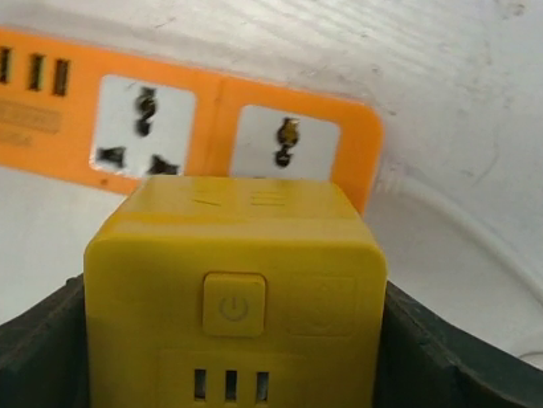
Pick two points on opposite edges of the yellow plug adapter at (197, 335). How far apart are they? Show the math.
Physical span ~ 5.6 cm
Endpoints: (87, 331), (377, 342)
Span in the image = sqrt((377 - 87)**2 + (342 - 331)**2) = 290 px
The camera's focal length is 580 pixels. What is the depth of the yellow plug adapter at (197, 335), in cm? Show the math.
Depth = focal length * physical span / span in the image = 580 * 5.6 / 290 = 11.2 cm
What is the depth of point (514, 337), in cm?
22.8
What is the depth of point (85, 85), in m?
0.199
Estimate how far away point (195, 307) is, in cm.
11.0
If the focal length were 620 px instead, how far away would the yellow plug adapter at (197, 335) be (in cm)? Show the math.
Depth = focal length * physical span / span in the image = 620 * 5.6 / 290 = 12.0 cm
